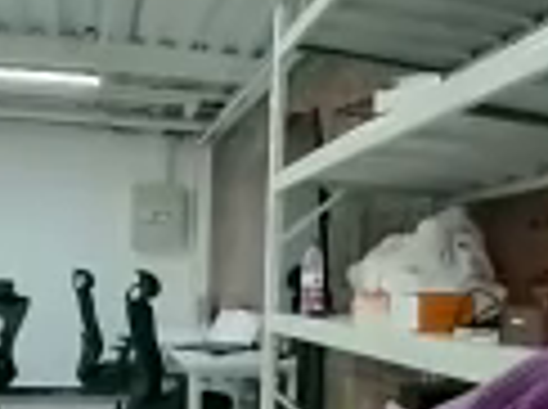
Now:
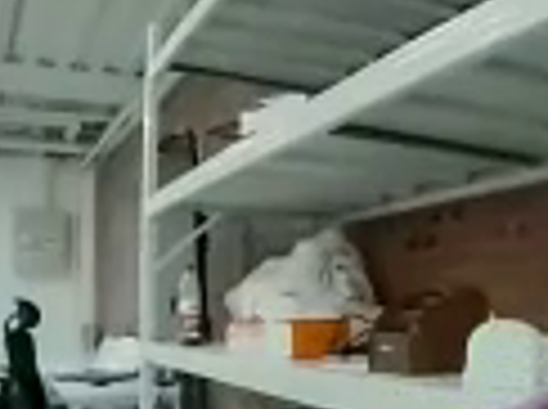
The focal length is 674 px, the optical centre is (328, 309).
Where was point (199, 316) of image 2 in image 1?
[322, 289]
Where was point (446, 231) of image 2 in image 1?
out of view
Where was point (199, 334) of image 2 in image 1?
[323, 307]
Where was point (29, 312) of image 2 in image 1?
[149, 283]
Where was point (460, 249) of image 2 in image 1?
out of view
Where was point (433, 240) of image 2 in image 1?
out of view
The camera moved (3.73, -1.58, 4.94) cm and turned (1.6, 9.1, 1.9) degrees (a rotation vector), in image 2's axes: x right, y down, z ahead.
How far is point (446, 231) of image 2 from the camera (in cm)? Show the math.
Match in image 1: out of view, so can't triangulate
Depth by eye ≈ 176.4 cm
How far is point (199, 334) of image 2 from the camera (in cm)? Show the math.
Match in image 1: (323, 307)
Lens distortion: small
Without the rotation = (323, 307) rotated by (-1.6, -9.1, -1.9) degrees = (215, 328)
Shift in x = 215 − 199 = 16 px
Pixels from centre = 215 − 328 = -113 px
Depth = (focal length × move right − pixels from centre × move ahead) / shift = (674 × 3.73 − (-113) × 4.94) / 16 = (2514.02 − (-558.22)) / 16 = 3072.24 / 16 = 192.0 cm
